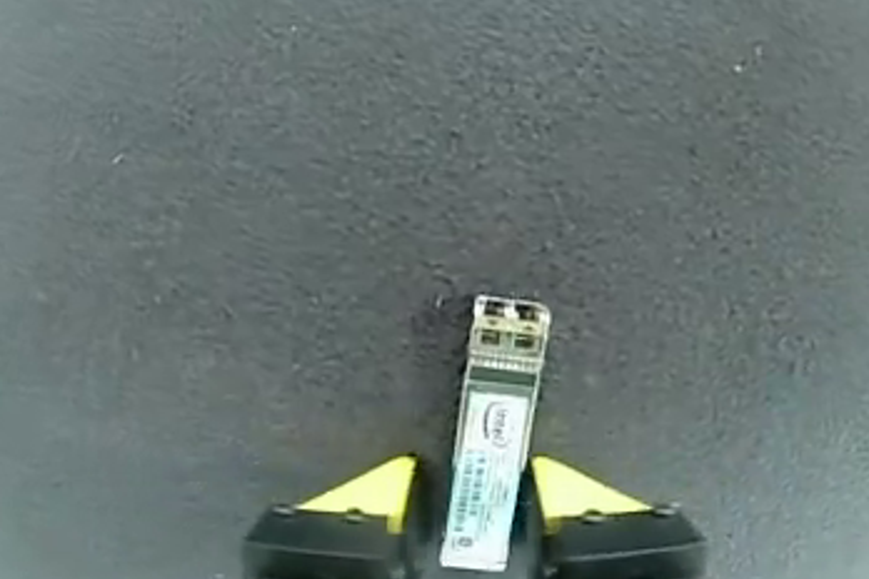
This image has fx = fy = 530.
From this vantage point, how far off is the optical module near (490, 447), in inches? 3.7 in
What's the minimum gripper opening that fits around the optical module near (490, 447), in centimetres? 1.4 cm
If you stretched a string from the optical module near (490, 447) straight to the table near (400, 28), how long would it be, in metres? 0.087 m
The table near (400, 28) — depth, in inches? 4.1 in
